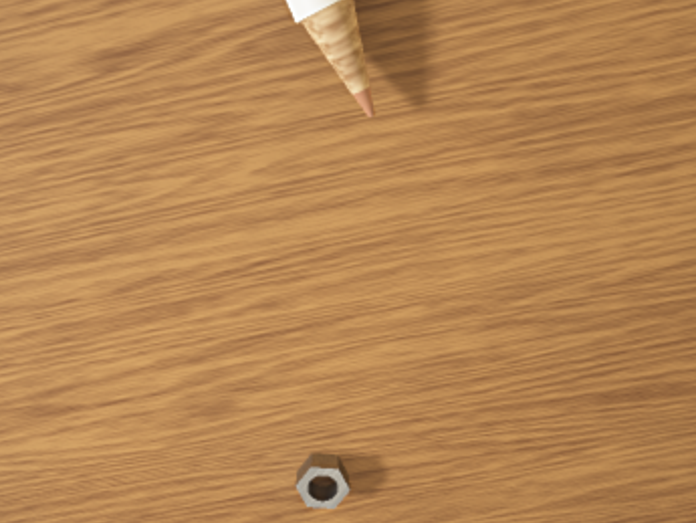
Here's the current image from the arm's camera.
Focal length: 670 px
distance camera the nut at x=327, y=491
232mm
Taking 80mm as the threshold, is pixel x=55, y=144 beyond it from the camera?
yes
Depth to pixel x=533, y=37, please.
191mm
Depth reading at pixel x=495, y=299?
215mm
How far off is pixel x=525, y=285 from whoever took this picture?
214mm
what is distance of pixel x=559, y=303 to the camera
216mm
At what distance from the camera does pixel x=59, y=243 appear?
204mm
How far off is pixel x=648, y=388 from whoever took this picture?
227mm
